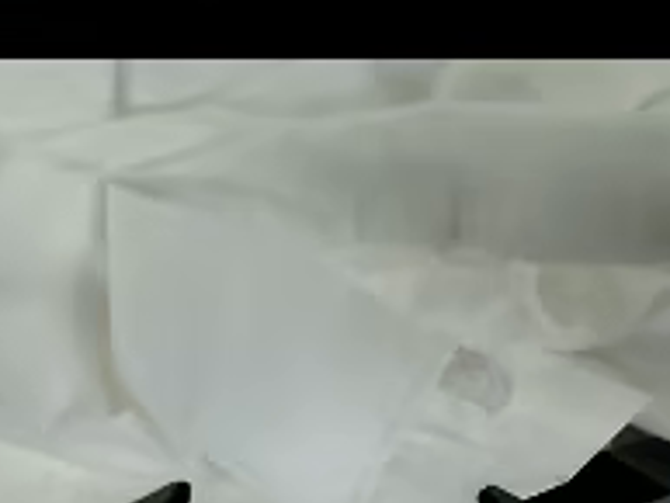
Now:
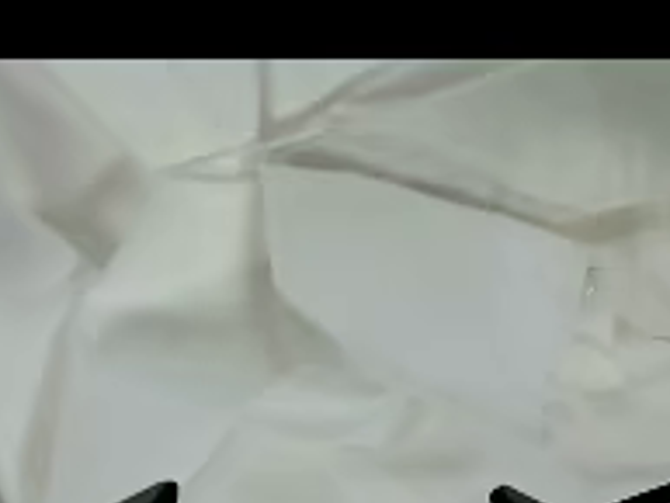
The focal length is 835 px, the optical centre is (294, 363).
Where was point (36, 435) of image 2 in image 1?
out of view
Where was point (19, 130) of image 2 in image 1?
out of view
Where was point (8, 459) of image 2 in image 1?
out of view
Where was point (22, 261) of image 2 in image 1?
out of view
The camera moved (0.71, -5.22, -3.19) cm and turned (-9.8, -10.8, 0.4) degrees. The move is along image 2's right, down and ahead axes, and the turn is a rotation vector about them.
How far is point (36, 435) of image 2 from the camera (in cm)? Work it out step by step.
Same point in image 1: out of view, so can't triangulate
Estimated depth ≈ 29.2 cm
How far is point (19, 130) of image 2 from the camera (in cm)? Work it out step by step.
Same point in image 1: out of view, so can't triangulate
Estimated depth ≈ 26.3 cm
